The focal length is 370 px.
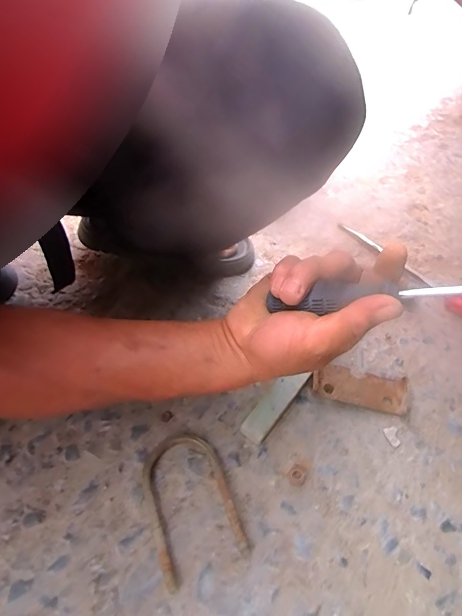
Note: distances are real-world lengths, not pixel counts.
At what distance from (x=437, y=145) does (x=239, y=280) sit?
0.71m

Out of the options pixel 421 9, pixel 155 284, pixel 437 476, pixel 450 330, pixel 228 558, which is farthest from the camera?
pixel 421 9

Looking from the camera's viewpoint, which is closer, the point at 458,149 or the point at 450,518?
the point at 450,518

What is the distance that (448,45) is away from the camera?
1.03 meters

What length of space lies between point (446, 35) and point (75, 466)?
1.31 metres

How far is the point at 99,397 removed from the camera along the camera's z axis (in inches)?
11.21

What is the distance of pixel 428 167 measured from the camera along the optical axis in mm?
838

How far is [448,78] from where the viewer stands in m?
1.12

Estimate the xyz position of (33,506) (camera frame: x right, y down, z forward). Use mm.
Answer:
(-193, 194, 365)

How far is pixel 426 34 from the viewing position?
950 millimetres

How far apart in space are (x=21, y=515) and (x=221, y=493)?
193 millimetres

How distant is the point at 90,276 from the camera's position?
0.60 m

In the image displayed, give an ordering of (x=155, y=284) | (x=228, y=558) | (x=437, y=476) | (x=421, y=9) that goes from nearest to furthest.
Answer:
(x=228, y=558) → (x=437, y=476) → (x=155, y=284) → (x=421, y=9)

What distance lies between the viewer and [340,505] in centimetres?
36.2

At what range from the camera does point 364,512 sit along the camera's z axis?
0.36 metres

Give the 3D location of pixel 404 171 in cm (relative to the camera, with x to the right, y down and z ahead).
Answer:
(38.7, -30.6, 83.2)

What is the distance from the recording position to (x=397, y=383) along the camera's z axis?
44.5cm

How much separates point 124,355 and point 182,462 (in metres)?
0.17

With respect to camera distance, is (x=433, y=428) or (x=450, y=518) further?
(x=433, y=428)

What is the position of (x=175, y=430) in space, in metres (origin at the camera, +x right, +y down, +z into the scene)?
(-0.063, 0.137, 0.419)

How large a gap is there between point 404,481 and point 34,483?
37.2 centimetres

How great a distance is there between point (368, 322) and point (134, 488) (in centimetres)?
28.5

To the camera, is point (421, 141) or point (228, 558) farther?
point (421, 141)
